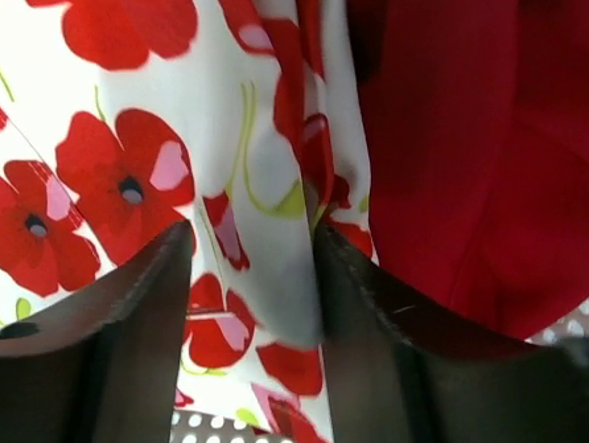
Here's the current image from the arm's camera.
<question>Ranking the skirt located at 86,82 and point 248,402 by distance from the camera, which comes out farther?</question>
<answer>point 248,402</answer>
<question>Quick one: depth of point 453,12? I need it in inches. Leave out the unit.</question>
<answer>5.0</answer>
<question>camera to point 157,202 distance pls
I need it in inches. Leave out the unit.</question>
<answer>6.5</answer>
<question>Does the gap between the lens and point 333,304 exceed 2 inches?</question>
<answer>yes</answer>
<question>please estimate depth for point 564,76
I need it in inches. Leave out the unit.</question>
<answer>5.8</answer>
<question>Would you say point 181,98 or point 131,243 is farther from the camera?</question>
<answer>point 131,243</answer>
